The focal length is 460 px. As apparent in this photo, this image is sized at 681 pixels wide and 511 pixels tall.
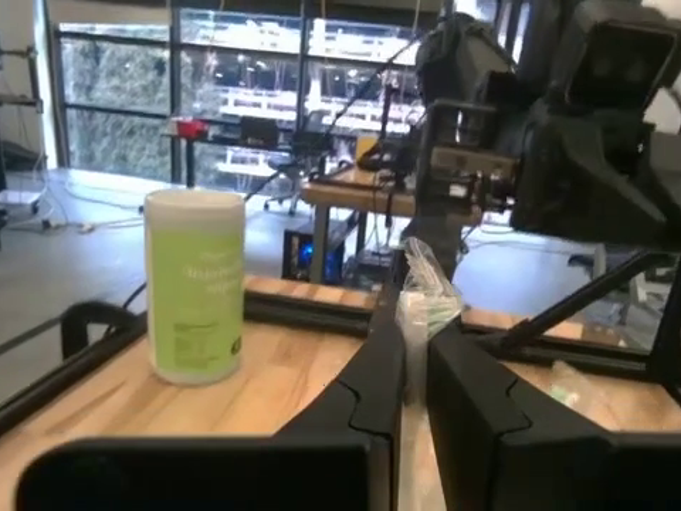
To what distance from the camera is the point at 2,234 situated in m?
3.685

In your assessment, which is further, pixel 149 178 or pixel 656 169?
pixel 149 178

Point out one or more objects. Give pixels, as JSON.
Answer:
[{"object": "wrapped toothbrush", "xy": [422, 290]}]

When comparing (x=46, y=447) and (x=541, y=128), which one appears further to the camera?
(x=46, y=447)

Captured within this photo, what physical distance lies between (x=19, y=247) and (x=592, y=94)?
4.023 meters

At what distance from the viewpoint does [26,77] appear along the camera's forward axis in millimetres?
3908

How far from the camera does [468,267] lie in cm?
346.3

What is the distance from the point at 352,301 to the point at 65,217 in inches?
158.93

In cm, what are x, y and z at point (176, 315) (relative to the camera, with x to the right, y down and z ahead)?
(-17.9, 6.6, 51.6)

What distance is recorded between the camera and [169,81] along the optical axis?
4650mm

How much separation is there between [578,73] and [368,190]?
5.798 ft

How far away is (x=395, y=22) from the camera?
164.21 inches

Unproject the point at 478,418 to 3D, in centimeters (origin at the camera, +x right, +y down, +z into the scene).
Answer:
(1.9, 2.3, 6.3)

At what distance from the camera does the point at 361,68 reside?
14.033ft

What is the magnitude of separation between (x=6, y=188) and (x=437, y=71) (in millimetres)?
4686

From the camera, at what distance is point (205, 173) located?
4447 millimetres

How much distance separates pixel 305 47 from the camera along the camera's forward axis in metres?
4.350

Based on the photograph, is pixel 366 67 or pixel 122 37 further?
pixel 122 37
